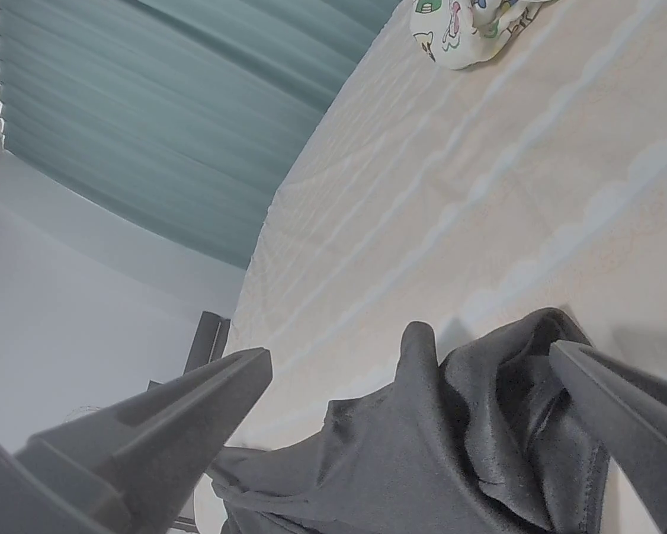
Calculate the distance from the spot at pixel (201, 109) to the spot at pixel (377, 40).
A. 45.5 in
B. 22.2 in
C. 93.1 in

A.

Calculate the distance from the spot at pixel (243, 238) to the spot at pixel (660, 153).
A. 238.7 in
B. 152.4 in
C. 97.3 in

C.

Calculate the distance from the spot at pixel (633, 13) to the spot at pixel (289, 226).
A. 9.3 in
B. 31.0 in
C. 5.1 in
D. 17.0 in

B.

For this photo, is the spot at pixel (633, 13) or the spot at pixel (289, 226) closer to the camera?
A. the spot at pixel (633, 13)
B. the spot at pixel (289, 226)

A.

